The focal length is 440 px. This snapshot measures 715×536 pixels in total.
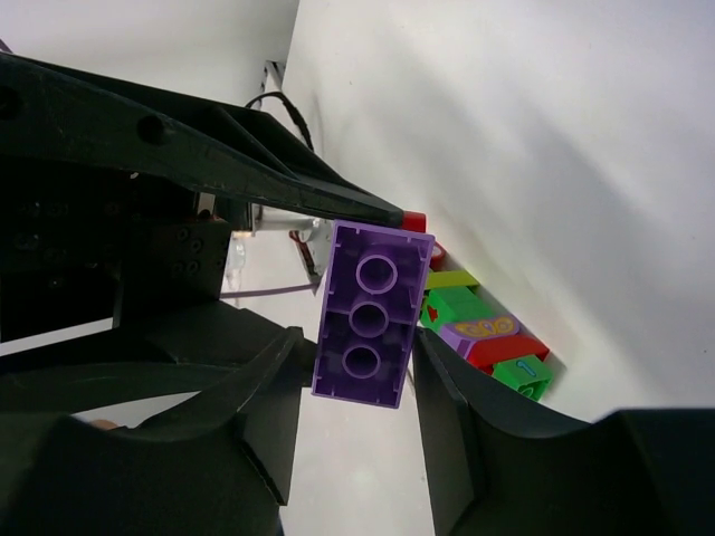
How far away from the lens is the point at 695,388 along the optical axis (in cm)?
21.2

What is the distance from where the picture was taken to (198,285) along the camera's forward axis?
19.5 centimetres

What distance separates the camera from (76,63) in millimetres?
688

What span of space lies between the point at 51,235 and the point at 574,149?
26.4 cm

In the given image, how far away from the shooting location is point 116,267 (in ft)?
0.536

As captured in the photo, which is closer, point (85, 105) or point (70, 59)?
point (85, 105)

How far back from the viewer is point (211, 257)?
19.5 cm

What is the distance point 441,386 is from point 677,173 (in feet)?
0.644

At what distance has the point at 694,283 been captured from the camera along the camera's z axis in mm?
209

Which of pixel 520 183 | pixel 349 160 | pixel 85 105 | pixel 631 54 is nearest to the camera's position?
pixel 85 105

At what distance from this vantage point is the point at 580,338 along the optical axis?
266 millimetres

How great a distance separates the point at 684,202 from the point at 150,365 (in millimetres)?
246

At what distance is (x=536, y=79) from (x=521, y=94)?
1.4 cm

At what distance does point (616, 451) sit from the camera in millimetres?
36

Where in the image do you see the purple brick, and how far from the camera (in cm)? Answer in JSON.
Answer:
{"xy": [369, 312], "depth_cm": 14.9}

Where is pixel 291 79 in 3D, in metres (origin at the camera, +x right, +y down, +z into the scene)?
(-0.117, -0.305, 0.688)

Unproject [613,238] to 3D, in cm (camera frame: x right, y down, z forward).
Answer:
(13.9, -2.0, 24.4)

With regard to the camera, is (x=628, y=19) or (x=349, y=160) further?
(x=349, y=160)
